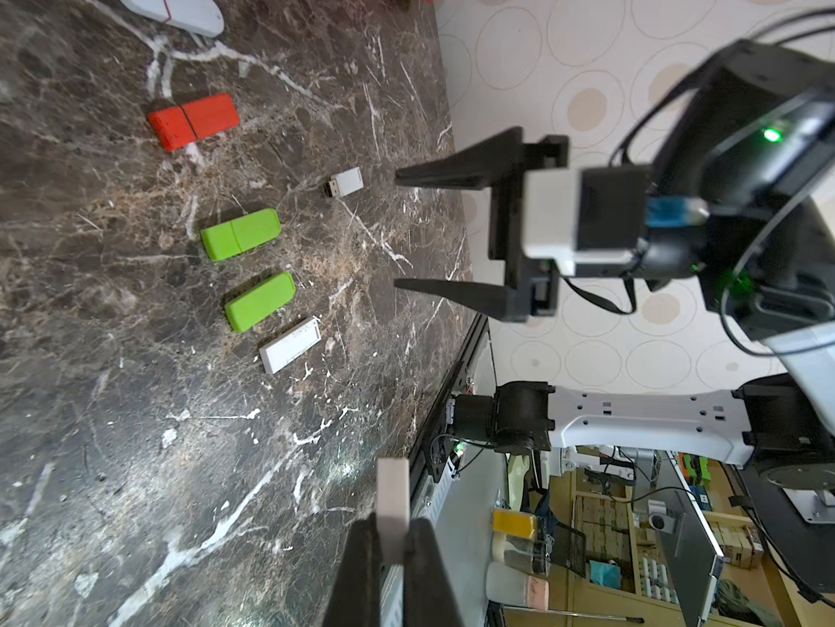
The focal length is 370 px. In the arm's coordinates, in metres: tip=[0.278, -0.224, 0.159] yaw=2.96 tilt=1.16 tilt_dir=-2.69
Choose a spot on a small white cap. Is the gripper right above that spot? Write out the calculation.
Small white cap: pixel (393, 490)
Spot straight below the gripper: (94, 467)
Offset right in the image ≈ -0.005 m, ignoring height (the point only appears right of the landing spot because of the viewpoint)
Offset up in the image ≈ 0.013 m, ignoring height (the point only appears below the landing spot because of the viewpoint)
Image right, in the arm's axes = (cos(yaw), sin(yaw)) = (cos(2.96), sin(2.96)) = (-0.984, 0.181)
Image up, in the arm's axes = (-sin(yaw), cos(yaw)) = (-0.181, -0.984)
Move = offset right × image right + offset up × image up = -0.005 × (-0.984, 0.181) + 0.013 × (-0.181, -0.984) = (0.003, -0.014) m
New position = tip + move = (0.278, -0.224) + (0.003, -0.014) = (0.281, -0.238) m
Distance to move = √(0.003² + (-0.014)²) = 0.014 m
Lined up (within 0.02 m)? 0.014 < 0.02, so yes
